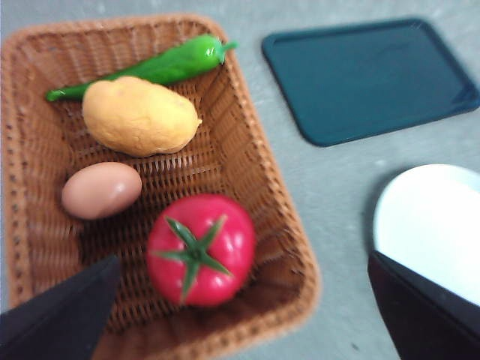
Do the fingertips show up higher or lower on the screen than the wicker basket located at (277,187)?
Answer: lower
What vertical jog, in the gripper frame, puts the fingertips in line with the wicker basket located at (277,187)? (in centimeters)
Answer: down 2.9
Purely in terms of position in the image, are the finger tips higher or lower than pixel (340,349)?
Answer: higher
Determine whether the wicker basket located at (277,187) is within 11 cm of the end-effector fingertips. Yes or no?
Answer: no
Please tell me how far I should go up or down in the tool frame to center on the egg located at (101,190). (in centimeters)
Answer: down 2.8
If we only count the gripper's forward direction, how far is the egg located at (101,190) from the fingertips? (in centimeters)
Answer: 13.8
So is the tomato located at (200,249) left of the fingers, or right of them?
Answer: left
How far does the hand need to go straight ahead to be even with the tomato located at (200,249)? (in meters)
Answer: 0.088
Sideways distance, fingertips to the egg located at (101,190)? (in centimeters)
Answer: left 11.1
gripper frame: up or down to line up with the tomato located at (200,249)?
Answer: down
